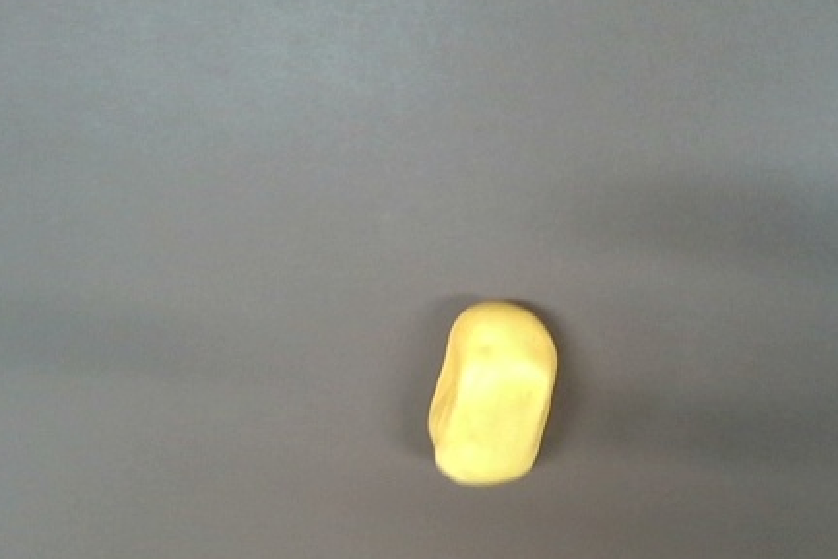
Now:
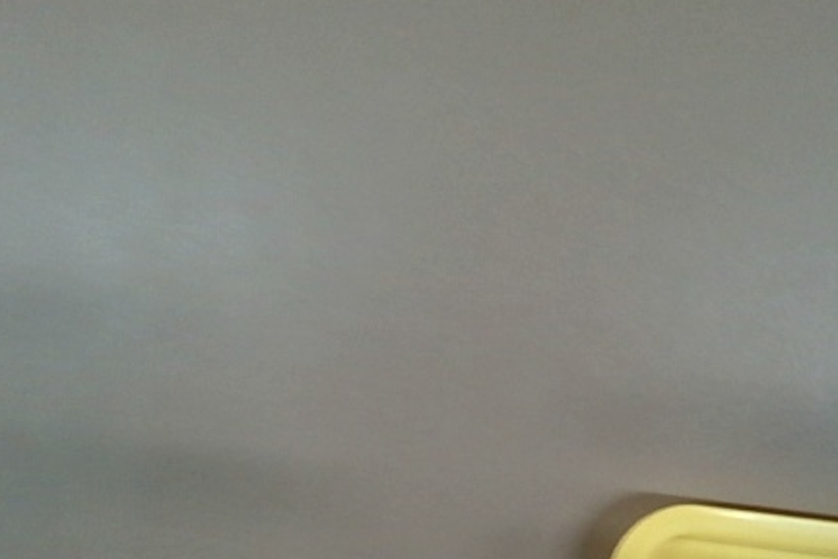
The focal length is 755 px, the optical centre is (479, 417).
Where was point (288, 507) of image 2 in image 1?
[817, 322]
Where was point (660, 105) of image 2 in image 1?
out of view
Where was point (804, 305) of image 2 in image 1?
out of view
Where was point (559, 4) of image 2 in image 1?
out of view
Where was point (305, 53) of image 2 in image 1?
out of view
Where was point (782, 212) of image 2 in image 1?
out of view
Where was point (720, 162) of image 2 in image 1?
out of view
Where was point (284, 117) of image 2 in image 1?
out of view
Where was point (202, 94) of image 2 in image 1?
out of view
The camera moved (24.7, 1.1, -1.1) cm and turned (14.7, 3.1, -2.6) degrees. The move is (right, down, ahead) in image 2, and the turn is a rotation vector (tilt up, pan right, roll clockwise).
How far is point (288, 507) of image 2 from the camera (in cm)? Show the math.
In image 1: (817, 322)
Lens distortion: small
With the camera's turn undone = (817, 322) rotated by (-14.7, -3.1, 2.6) degrees = (769, 531)
Parallax in x = 769 - 288 = 481 px
Pixels from centre = 769 - 479 = 290 px
Depth = (focal length * move right - pixels from centre * move ahead) / parallax = (755 * 24.7 - 290 * (-1.1)) / 481 = (18648.5 - (-319)) / 481 = 18967.5 / 481 = 39.4 cm
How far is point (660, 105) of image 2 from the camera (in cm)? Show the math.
In image 1: out of view, so can't triangulate
Depth by eye ~ 36.0 cm
